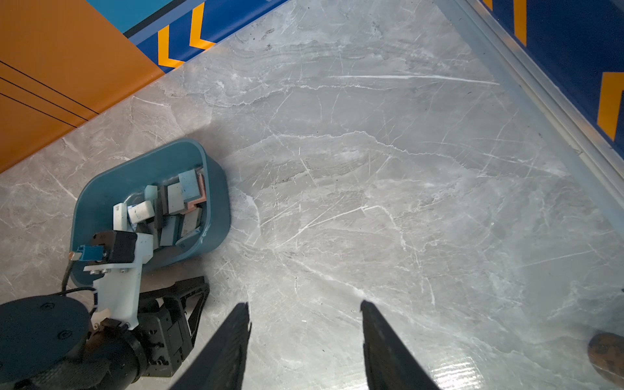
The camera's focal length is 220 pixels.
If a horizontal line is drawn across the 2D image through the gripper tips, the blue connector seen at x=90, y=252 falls above it.
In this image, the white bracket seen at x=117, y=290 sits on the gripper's left.
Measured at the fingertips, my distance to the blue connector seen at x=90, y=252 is 25 cm.
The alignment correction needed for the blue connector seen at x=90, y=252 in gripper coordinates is 22 cm left and 6 cm down.
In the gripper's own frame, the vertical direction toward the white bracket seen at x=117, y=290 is down.
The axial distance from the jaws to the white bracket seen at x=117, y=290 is 10 cm.
